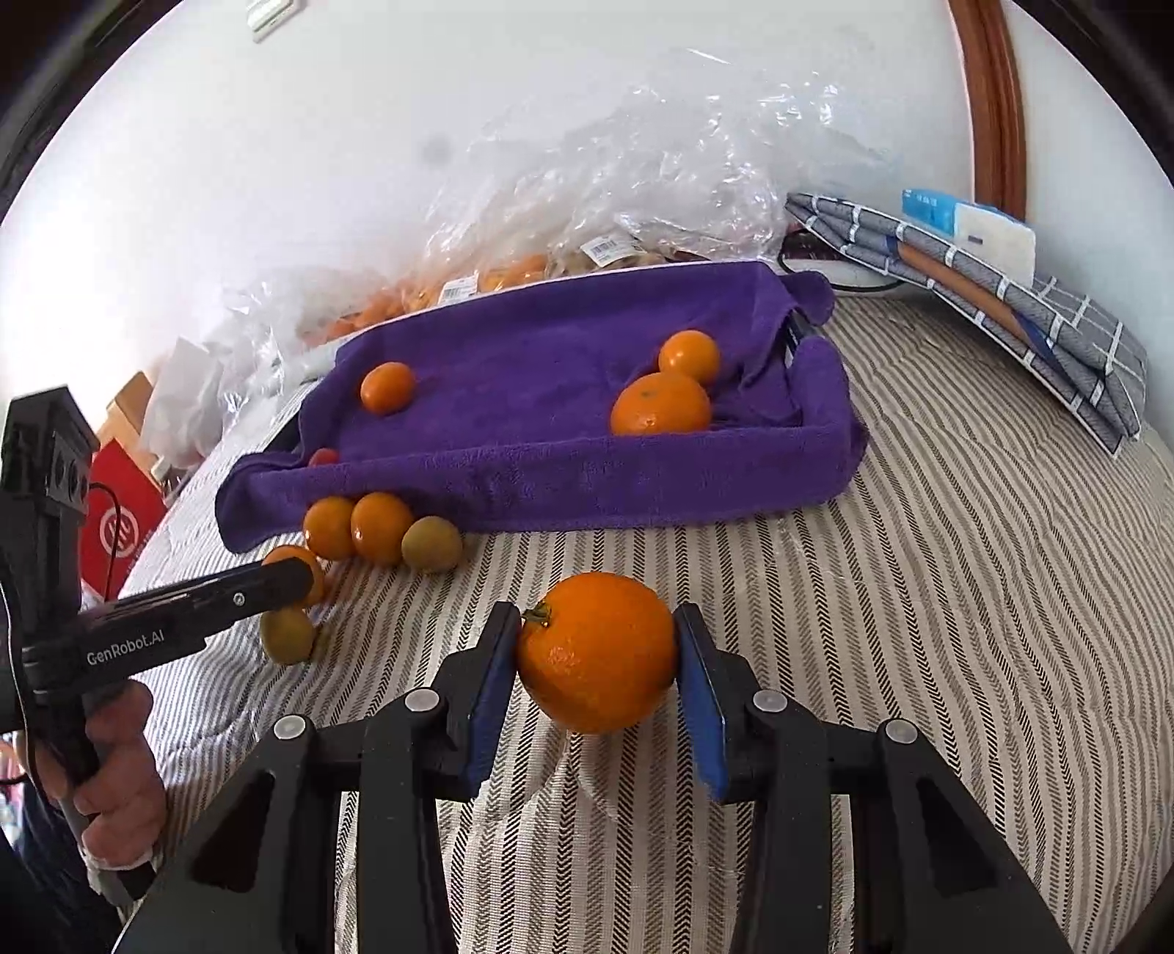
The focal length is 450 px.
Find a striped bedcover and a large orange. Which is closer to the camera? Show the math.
Striped bedcover: at (874, 610), depth ≈ 12.7 cm
Large orange: at (596, 647), depth ≈ 9.6 cm
Compare the depths: 9.6 < 12.7
Answer: large orange
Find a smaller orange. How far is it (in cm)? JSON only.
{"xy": [389, 385], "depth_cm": 27.8}
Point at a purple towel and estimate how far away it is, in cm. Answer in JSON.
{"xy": [593, 339], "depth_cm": 28.9}
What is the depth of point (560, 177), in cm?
37.1
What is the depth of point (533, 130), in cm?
35.4
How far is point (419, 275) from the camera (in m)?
0.444
